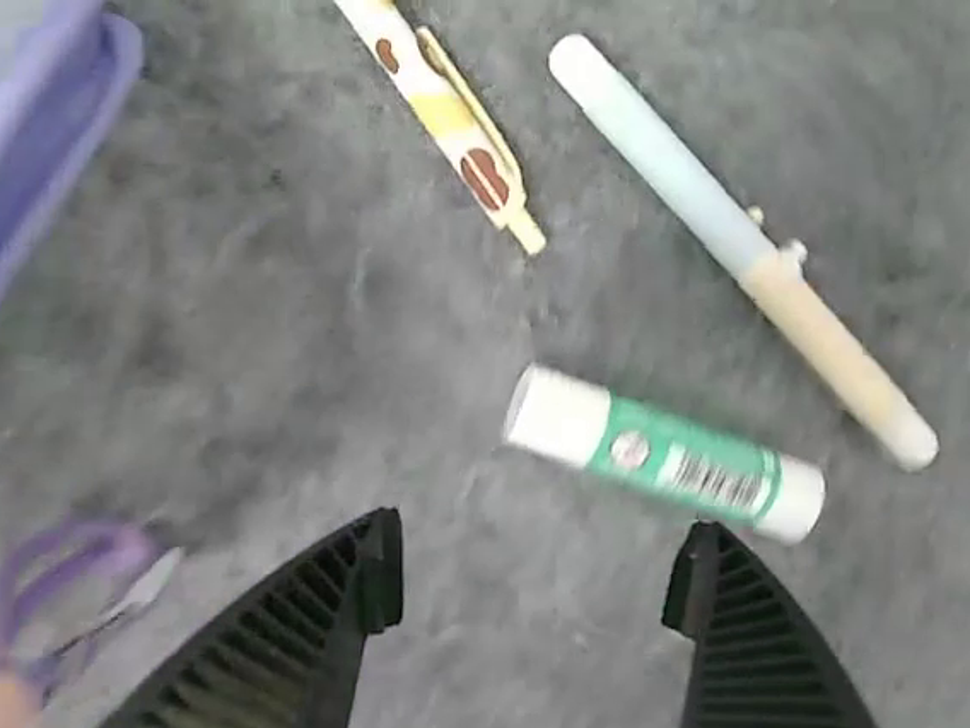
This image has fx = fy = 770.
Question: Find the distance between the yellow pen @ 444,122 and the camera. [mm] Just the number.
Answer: 200

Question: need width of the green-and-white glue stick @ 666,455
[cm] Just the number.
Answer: 2.2

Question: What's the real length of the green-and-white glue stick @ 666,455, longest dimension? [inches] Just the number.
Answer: 3.5

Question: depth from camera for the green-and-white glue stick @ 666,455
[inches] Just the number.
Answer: 8.0

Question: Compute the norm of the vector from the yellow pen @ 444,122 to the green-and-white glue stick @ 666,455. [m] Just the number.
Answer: 0.104

